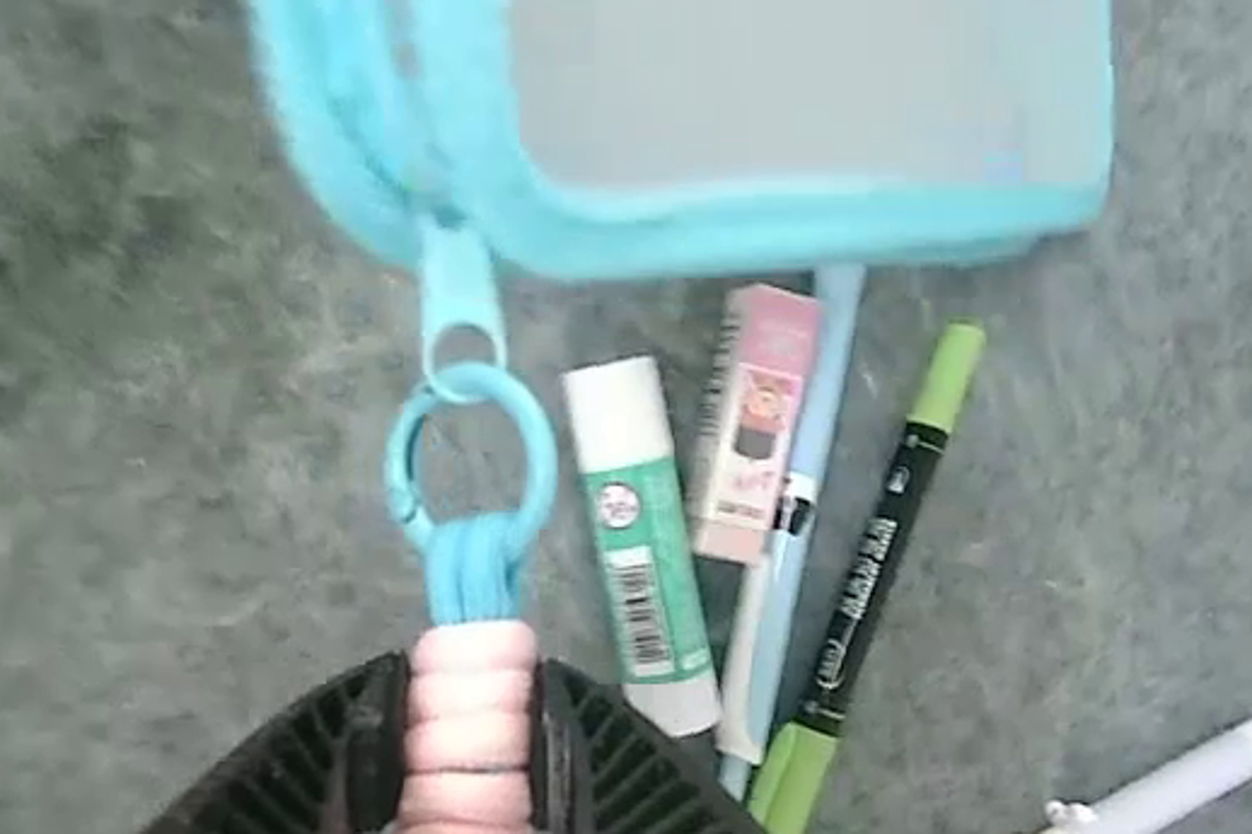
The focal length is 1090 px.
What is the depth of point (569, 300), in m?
0.238
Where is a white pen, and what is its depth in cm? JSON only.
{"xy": [1091, 832], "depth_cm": 26.8}
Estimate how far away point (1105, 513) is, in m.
0.270
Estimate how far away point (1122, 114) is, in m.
0.269
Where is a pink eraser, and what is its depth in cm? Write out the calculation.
Position in the image: (752, 397)
Edge pixels: (717, 556), (780, 290)
Span in pixels = √((780 − 717)² + (556 − 290)²) = 273 px
True span ≈ 6.0 cm
Depth = focal length × true span ÷ span in pixels = 1090 × 6.0 ÷ 273 = 24.0 cm
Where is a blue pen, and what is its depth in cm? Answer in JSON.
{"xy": [769, 591], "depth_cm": 24.9}
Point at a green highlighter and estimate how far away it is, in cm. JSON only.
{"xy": [791, 777], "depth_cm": 24.9}
